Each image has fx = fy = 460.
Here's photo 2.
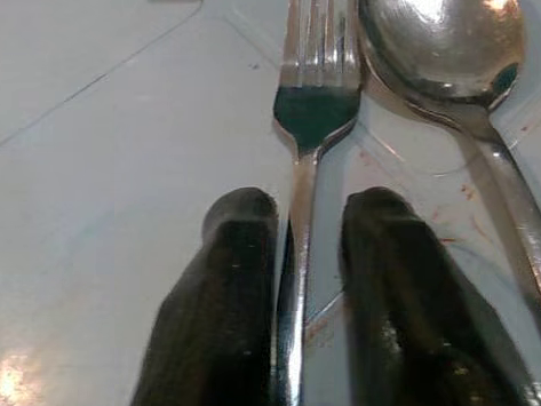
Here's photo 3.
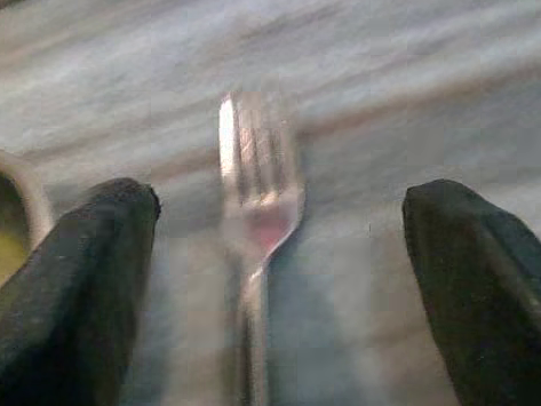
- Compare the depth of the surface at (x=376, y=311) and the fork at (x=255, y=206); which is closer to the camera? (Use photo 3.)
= surface at (x=376, y=311)
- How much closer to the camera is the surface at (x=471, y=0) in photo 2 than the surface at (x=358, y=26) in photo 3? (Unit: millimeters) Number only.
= 63
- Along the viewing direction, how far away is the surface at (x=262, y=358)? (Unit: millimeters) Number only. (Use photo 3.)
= 101
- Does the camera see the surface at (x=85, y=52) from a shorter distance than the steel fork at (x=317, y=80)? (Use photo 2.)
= No
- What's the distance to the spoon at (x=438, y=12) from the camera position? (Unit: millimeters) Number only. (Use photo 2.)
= 112
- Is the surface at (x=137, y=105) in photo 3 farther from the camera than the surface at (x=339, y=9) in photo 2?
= Yes
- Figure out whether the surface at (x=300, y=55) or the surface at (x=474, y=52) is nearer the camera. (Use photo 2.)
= surface at (x=474, y=52)
